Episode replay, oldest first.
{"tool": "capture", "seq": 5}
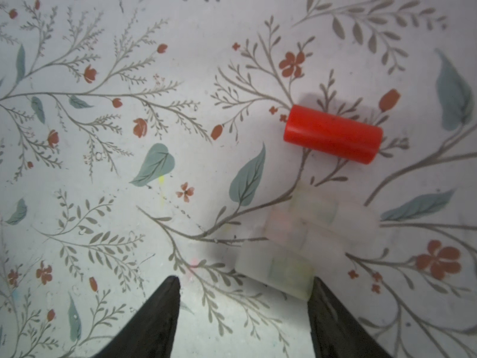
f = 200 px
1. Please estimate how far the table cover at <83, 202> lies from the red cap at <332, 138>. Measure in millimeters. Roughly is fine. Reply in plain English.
roughly 162 millimetres
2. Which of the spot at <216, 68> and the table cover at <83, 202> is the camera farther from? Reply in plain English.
I'd go with the table cover at <83, 202>.
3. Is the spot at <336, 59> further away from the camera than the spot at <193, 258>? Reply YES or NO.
NO
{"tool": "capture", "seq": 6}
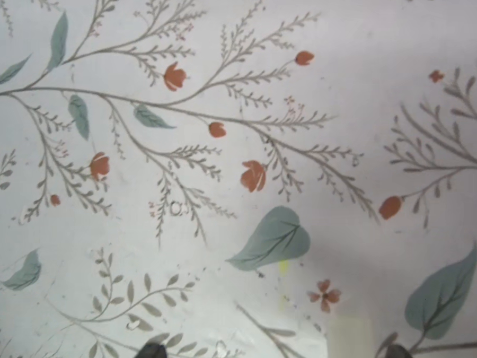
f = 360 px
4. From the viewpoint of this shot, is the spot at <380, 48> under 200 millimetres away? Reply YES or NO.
YES
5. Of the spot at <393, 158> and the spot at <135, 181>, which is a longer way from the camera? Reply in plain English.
Farther: the spot at <135, 181>
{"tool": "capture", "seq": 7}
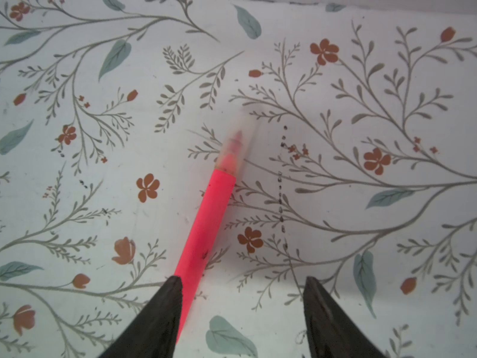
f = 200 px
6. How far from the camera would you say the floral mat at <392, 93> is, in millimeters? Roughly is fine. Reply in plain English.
Estimated at 125 millimetres.
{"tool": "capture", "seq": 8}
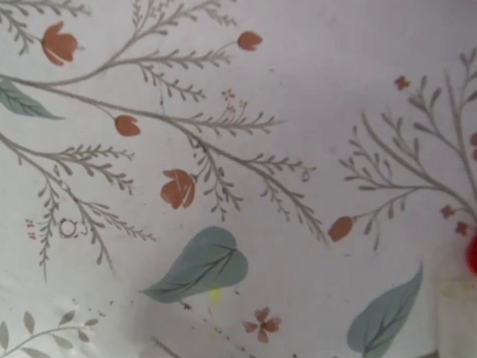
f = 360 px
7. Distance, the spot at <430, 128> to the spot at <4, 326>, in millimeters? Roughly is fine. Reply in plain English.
Around 148 millimetres.
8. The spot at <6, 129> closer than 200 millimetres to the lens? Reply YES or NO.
YES
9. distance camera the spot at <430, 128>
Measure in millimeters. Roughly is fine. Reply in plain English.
Somewhere near 126 millimetres.
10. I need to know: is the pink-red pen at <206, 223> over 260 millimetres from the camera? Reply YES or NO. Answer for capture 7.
NO
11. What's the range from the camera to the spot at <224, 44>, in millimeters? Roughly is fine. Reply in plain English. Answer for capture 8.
Estimated at 114 millimetres.
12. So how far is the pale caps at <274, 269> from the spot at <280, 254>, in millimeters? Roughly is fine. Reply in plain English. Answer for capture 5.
I get 9 millimetres.
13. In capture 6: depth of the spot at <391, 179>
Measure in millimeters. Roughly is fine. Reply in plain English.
It's roughly 119 millimetres from the lens.
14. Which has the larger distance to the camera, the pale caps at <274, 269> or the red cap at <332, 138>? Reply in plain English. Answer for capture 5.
The pale caps are further away.
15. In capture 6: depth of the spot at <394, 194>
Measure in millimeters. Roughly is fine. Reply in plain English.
The depth is 119 millimetres.
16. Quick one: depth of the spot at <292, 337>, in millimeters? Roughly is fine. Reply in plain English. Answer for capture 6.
About 133 millimetres from the camera.
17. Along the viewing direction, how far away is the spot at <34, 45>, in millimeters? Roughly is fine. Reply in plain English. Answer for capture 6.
It's roughly 196 millimetres from the lens.
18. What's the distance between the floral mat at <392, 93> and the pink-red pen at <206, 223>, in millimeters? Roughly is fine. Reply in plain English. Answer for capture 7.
Approximately 141 millimetres.
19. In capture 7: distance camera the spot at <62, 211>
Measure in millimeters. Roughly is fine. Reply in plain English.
That's 137 millimetres.
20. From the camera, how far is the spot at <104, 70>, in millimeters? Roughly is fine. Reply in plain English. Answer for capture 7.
Depth: 146 millimetres.
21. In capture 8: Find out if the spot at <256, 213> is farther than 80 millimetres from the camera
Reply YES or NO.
YES
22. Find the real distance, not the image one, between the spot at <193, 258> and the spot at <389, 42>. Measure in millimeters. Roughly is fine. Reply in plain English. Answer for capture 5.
About 143 millimetres.
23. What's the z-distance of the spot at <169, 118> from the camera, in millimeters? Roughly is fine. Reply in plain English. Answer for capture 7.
I'd estimate 137 millimetres.
